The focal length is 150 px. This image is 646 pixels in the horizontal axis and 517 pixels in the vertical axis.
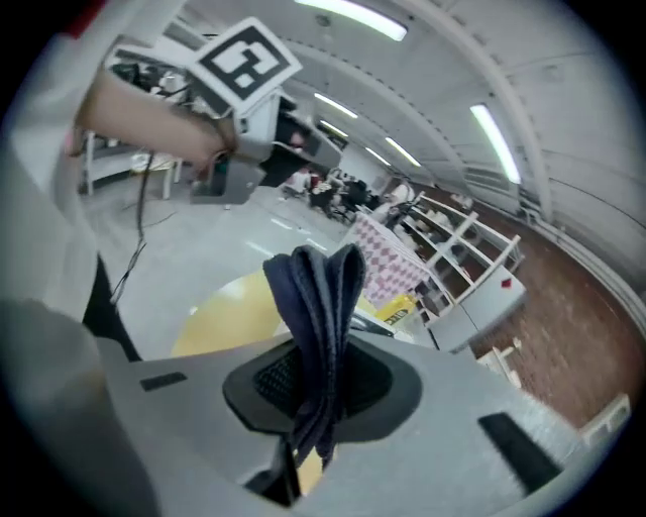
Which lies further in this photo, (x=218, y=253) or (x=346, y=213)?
(x=346, y=213)

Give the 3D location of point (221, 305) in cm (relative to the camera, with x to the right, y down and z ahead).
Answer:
(-19.5, 9.8, 24.9)

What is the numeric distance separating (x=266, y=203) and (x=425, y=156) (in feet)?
14.142

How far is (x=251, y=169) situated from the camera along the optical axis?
117 mm

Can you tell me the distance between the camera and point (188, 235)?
1094 mm

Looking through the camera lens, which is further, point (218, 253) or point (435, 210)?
point (435, 210)

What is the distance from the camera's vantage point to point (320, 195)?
3.361m

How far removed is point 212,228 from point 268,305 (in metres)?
1.482

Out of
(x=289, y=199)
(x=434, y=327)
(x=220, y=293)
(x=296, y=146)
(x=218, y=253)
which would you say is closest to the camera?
(x=296, y=146)

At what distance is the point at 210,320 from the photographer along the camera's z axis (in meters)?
0.217

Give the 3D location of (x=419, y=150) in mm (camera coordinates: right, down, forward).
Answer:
(2644, -2865, 3357)

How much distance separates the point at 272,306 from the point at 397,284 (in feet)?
4.036

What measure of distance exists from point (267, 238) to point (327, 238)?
1173 mm

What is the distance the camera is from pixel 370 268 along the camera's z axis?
1.232 meters

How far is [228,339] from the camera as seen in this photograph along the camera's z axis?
0.214m

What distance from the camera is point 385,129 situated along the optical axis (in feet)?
11.677

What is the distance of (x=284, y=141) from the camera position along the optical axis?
0.121 metres

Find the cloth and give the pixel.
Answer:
[317, 294]
